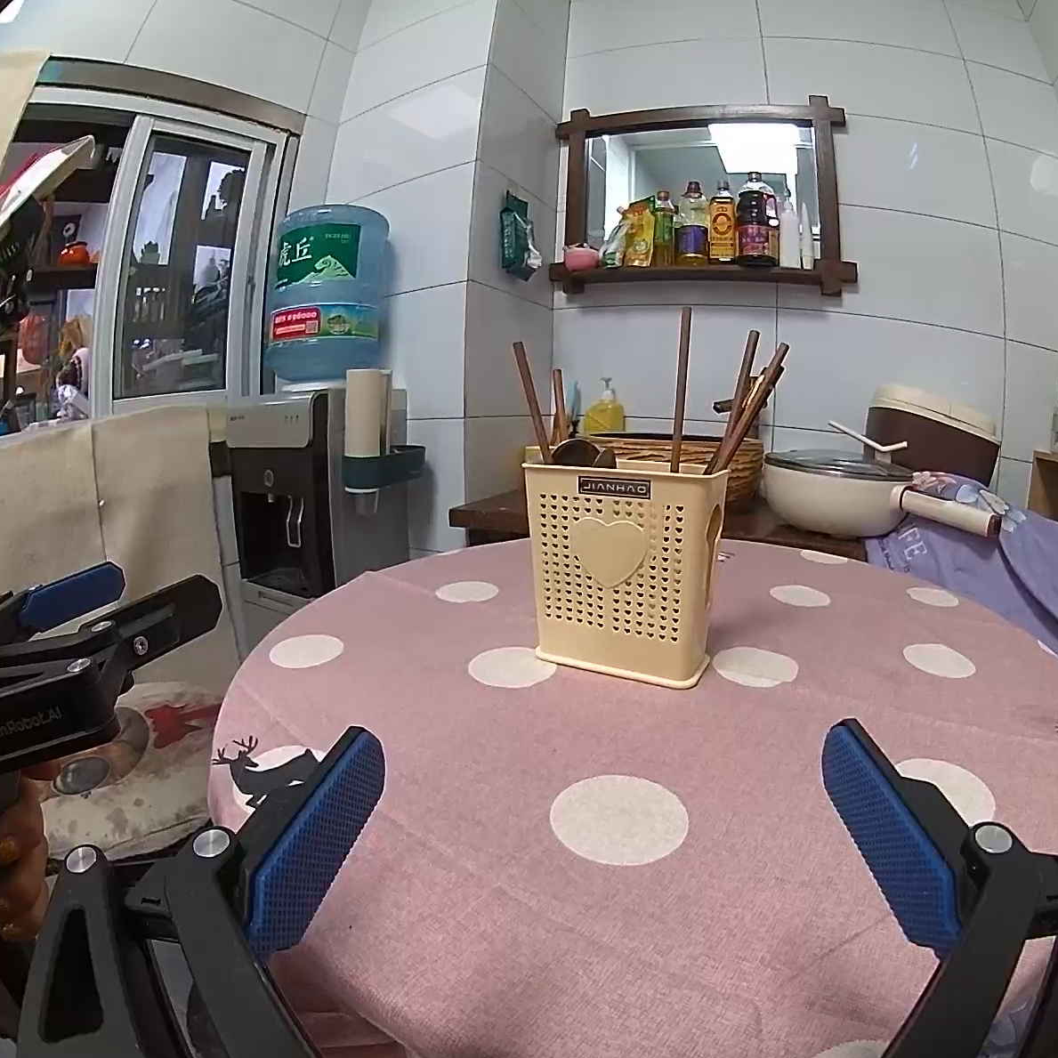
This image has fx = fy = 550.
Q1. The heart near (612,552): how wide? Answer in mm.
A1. about 53mm

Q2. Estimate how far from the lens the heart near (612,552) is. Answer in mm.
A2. about 381mm

